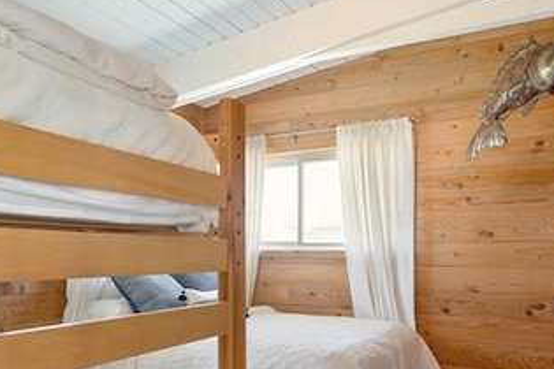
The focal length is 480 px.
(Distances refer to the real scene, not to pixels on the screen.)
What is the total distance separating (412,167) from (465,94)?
62 cm

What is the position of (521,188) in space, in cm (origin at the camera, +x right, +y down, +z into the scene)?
(162, 5, 319)

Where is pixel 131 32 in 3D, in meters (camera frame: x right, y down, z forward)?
(-0.88, -0.90, 2.99)

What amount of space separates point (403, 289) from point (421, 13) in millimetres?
1839

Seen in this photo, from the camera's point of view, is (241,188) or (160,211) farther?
(241,188)

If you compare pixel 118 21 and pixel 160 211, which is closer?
pixel 160 211

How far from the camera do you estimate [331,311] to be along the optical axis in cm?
378

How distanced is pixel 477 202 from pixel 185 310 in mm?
2710

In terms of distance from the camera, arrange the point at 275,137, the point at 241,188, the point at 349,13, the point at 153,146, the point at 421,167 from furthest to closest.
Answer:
1. the point at 275,137
2. the point at 421,167
3. the point at 349,13
4. the point at 241,188
5. the point at 153,146

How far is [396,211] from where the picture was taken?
11.6 feet

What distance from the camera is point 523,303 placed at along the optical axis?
3079mm

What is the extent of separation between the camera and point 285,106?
13.8ft

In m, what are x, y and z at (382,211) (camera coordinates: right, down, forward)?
(0.79, 0.22, 3.56)

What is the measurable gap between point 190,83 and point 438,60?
5.91ft

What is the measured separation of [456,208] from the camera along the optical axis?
3393 millimetres

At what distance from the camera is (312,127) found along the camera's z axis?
4055mm

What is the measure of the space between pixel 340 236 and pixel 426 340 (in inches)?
42.2

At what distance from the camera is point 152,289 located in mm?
2844

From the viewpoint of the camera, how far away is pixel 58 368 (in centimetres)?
83

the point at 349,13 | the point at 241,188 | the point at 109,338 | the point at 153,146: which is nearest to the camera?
the point at 109,338

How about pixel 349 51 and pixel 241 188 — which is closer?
pixel 241 188

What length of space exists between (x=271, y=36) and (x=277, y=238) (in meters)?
1.83

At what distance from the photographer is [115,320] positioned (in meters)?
0.97
